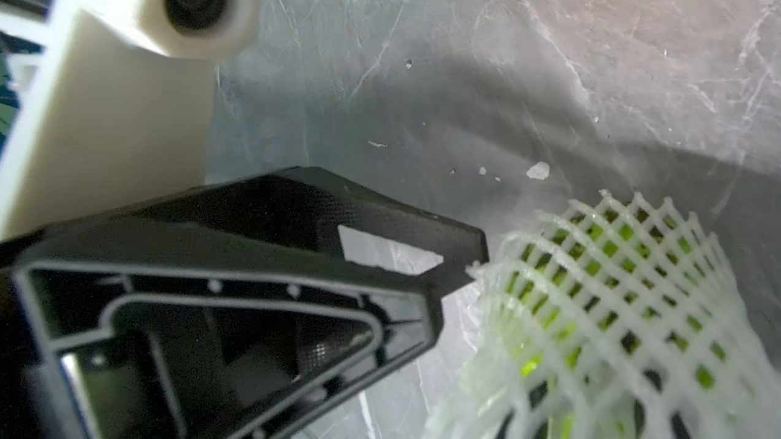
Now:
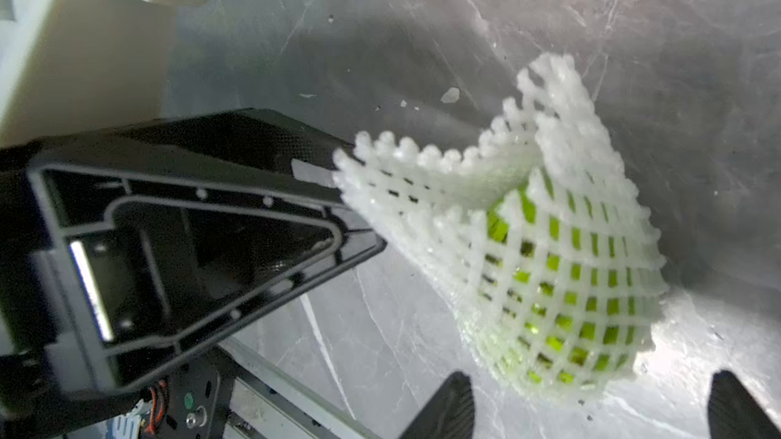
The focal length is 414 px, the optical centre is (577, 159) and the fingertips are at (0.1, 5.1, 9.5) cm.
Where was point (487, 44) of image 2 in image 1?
[587, 117]
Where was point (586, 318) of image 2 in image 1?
out of view
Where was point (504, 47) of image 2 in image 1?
[608, 123]
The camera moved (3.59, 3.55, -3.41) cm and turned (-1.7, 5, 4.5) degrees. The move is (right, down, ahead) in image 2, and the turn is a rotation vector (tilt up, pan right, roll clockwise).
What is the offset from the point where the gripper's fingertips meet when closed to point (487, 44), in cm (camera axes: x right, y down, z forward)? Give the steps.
Match in image 1: (587, 117)
Lens distortion: small, but non-square pixels can throw off triangulation
Estimated depth ≈ 23.1 cm
Right of the camera ≈ -5.1 cm
Down from the camera ≈ -6.0 cm
Offset = (right, down, depth) − fingertips = (-5.1, -6.0, 23.1) − (0.1, 5.1, 9.5) = (-5.2, -11.1, 13.6) cm
Is that point where the fingertips would close? no
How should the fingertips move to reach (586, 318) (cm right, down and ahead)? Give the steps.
Match in image 1: out of view, so can't triangulate
Estimated depth ≈ 11.8 cm
Right of the camera ≈ 0.3 cm
Down from the camera ≈ 4.2 cm
Offset = (right, down, depth) − fingertips = (0.3, 4.2, 11.8) − (0.1, 5.1, 9.5) = (0.2, -0.9, 2.3) cm
Is that point where the fingertips would close? no
